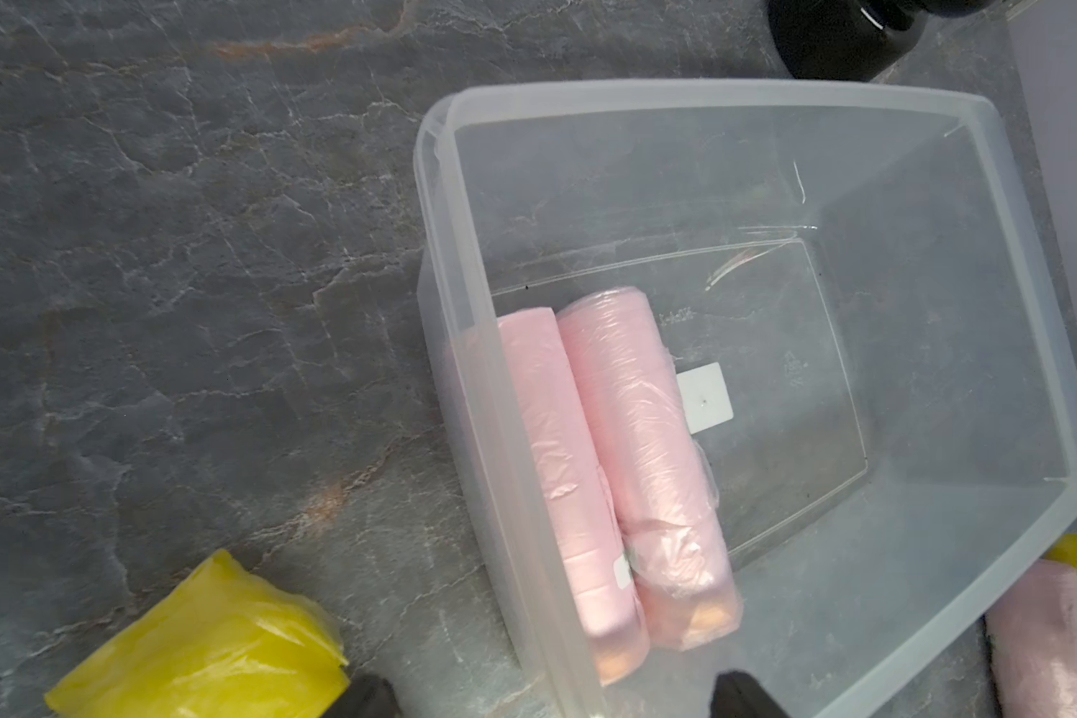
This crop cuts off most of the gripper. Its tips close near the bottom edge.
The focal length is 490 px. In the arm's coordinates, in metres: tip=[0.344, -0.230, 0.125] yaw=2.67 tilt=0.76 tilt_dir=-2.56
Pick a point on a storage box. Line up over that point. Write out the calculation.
Storage box: at (814, 220)
Spot straight below the gripper: (425, 608)
Offset right in the picture: about 0.233 m
Offset up in the picture: about 0.205 m
Picture right, in the arm's axes = (cos(yaw), sin(yaw)) = (cos(2.67), sin(2.67)) = (-0.891, 0.454)
Picture up, in the arm's axes = (-sin(yaw), cos(yaw)) = (-0.454, -0.891)
Move = offset right * picture right + offset up * picture up = 0.233 * (-0.891, 0.454) + 0.205 * (-0.454, -0.891) = (-0.301, -0.077) m
Goal = tip + move = (0.344, -0.230) + (-0.301, -0.077) = (0.043, -0.307) m
Distance to move = sqrt((-0.301)^2 + (-0.077)^2) = 0.311 m
Lined up to begin with (within 0.02 m)? 0.311 >= 0.02, so no
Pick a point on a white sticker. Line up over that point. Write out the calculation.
White sticker: at (708, 409)
Spot straight below the gripper: (425, 608)
Offset right in the picture: about 0.148 m
Offset up in the picture: about 0.087 m
Picture right, in the arm's axes = (cos(yaw), sin(yaw)) = (cos(2.67), sin(2.67)) = (-0.891, 0.454)
Picture up, in the arm's axes = (-sin(yaw), cos(yaw)) = (-0.454, -0.891)
Move = offset right * picture right + offset up * picture up = 0.148 * (-0.891, 0.454) + 0.087 * (-0.454, -0.891) = (-0.171, -0.010) m
Goal = tip + move = (0.344, -0.230) + (-0.171, -0.010) = (0.173, -0.240) m
Distance to move = sqrt((-0.171)^2 + (-0.010)^2) = 0.171 m
Lined up to begin with (within 0.02 m)? 0.171 >= 0.02, so no
